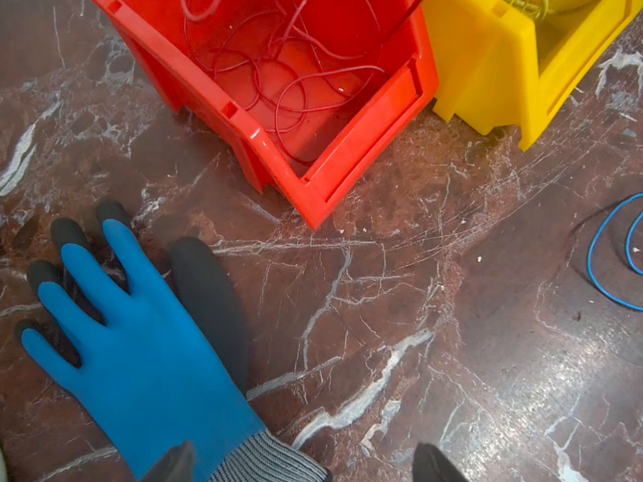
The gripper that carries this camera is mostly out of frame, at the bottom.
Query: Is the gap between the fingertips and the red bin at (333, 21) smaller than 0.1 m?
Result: No
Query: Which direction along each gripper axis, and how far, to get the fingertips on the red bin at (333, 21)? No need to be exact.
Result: 0.02 m right, 0.13 m up, 0.21 m forward
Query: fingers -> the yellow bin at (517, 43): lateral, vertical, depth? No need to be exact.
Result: 0.11 m right, 0.11 m up, 0.13 m forward
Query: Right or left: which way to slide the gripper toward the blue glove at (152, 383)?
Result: Left
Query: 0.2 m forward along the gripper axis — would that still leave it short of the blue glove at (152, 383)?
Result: No
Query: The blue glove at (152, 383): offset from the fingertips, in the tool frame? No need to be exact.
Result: 0.09 m left, 0.05 m down, 0.08 m forward
